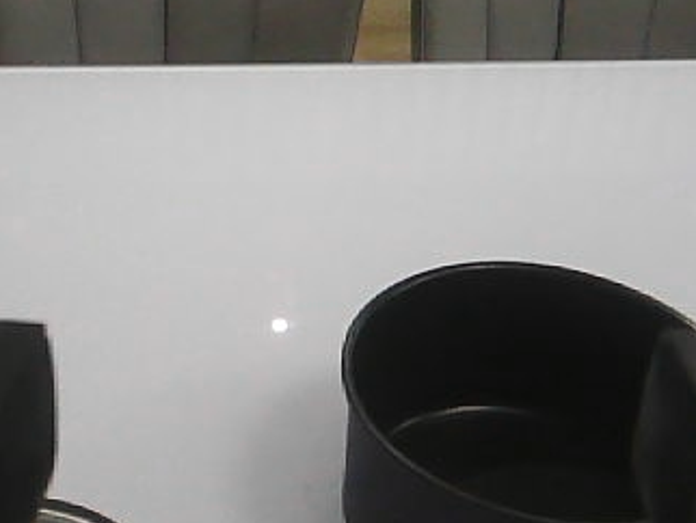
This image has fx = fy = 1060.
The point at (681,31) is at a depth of 1.4 m.
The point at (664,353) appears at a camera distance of 0.1 m.
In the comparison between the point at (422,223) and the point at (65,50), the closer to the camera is the point at (422,223).
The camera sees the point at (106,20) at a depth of 1.3 m.
